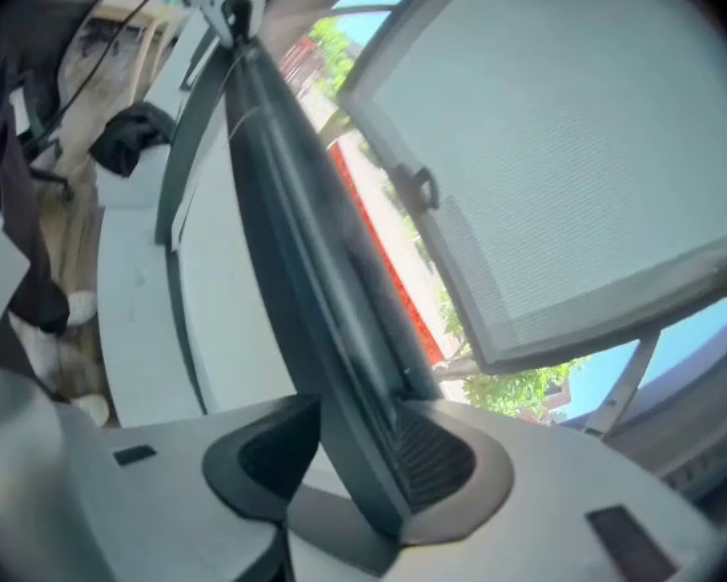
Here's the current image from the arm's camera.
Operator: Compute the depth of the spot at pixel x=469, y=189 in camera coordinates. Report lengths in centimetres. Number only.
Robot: 32.4
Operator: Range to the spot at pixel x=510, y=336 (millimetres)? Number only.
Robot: 323
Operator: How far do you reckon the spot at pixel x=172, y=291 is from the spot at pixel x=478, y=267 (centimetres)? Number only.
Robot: 107.3
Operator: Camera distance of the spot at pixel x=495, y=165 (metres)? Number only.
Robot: 0.276
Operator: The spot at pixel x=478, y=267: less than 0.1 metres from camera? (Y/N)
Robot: N
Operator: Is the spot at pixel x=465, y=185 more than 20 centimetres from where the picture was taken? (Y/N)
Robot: Y
